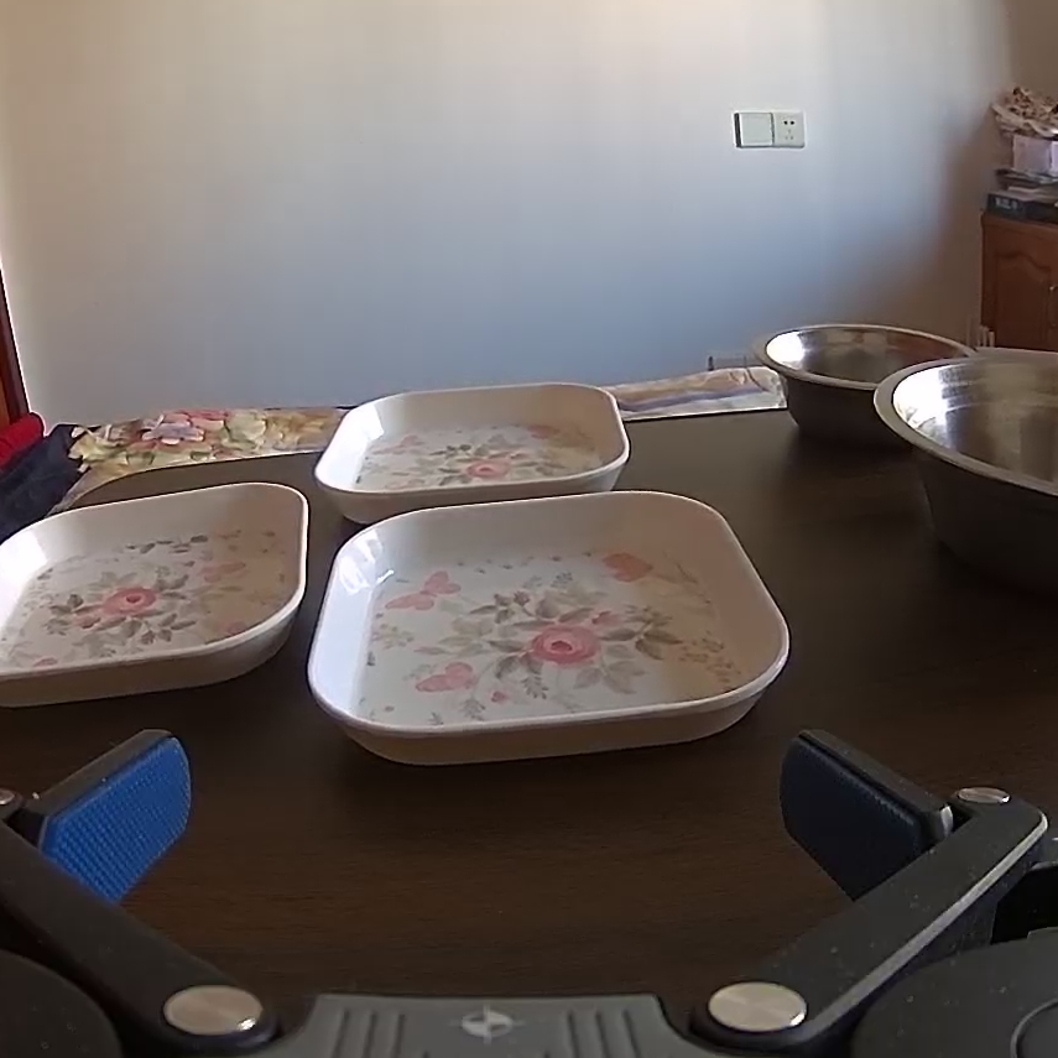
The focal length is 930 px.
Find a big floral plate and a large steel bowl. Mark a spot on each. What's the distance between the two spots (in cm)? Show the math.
Big floral plate: at (554, 626), depth ~ 31.4 cm
Large steel bowl: at (1022, 509), depth ~ 27.3 cm
Gap in the image plane ~ 16.0 cm
Depth gap = 31.4 - 27.3 = 4.1 cm
Total distance = sqrt(gap in the image plane**2 + depth gap**2) = sqrt(16.0**2 + 4.1**2) = 16.5 cm
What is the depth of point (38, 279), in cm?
197.1
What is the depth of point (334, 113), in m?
1.867
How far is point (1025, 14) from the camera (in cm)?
174.1
